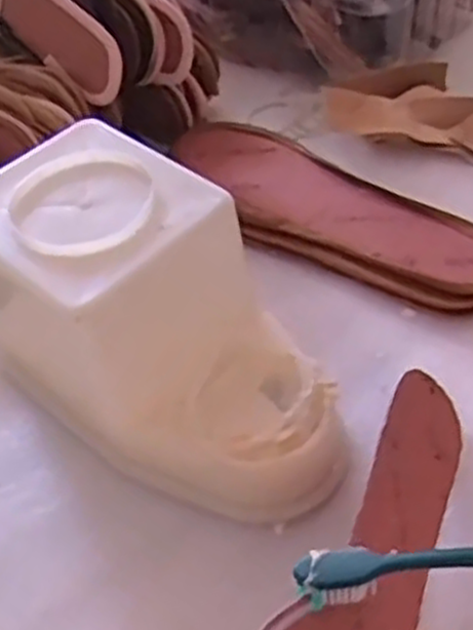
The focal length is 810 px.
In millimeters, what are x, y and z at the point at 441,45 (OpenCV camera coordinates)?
(166, -218, 636)

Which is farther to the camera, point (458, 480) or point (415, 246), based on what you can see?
point (415, 246)

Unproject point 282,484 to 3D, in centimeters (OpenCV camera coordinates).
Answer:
(2.1, 7.5, 36.3)

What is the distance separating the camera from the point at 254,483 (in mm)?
363

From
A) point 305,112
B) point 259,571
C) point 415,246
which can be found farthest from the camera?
point 305,112

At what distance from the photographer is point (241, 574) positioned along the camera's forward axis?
0.370 meters

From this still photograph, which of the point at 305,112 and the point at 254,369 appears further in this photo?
the point at 305,112

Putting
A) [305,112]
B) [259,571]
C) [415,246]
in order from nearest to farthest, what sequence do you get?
[259,571], [415,246], [305,112]

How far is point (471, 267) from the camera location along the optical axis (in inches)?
17.61

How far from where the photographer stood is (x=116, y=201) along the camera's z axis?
1.225 feet

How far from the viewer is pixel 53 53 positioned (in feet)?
1.750

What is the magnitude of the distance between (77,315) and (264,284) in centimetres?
17.6

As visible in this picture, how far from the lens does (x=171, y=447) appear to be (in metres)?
0.377

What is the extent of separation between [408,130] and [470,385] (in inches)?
7.96

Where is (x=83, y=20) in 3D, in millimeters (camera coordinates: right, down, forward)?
(-94, -183, 505)

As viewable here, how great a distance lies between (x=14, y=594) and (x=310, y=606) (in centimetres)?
15.4

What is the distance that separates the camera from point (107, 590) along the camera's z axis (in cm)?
37.4

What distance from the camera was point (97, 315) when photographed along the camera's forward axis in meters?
0.338

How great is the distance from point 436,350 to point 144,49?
0.868ft

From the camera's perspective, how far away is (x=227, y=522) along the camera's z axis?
38.1 centimetres

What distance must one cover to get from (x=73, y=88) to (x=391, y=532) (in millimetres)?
351

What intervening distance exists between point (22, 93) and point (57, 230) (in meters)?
0.212

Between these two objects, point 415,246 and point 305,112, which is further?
point 305,112
